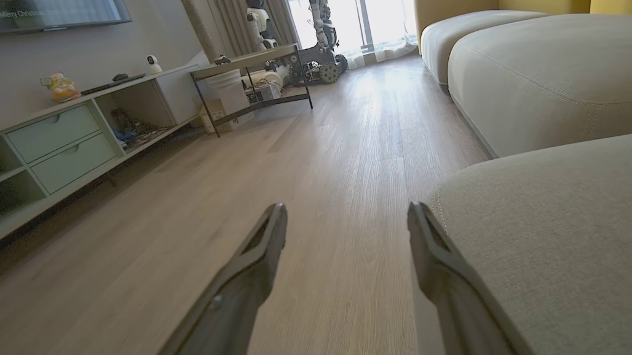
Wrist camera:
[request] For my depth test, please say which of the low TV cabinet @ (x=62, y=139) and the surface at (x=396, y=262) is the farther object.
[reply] low TV cabinet @ (x=62, y=139)
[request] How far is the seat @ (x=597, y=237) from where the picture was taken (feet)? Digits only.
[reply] 0.6
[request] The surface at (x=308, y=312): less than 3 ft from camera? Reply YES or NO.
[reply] YES.
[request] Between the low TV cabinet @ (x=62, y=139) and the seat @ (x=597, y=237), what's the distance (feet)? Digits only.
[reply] 6.1
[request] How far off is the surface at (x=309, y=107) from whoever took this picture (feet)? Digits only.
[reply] 7.4
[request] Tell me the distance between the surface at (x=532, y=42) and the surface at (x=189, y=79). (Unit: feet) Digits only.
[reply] 6.8
